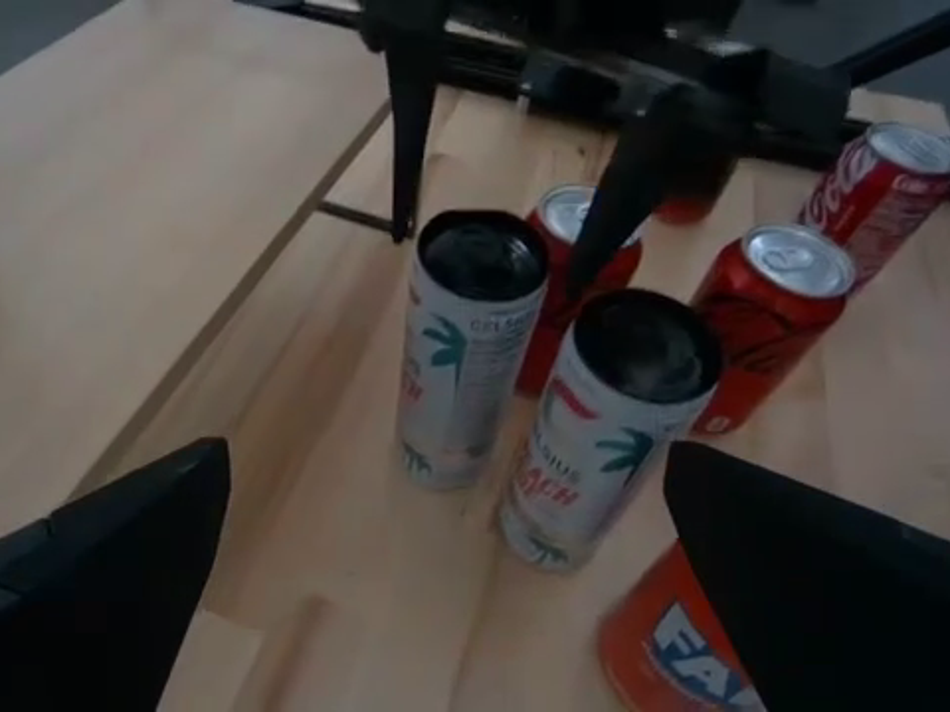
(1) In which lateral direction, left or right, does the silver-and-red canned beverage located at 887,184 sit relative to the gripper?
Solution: right
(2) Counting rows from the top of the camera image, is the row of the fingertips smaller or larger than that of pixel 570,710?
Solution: smaller
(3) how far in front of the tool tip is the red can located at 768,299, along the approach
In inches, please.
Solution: 8.2 inches
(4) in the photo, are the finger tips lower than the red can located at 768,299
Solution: yes
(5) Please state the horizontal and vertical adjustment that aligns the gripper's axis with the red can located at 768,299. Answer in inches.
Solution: right 6.8 inches, then down 0.9 inches
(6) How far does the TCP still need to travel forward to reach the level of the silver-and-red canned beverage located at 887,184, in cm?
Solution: 30.5 centimeters
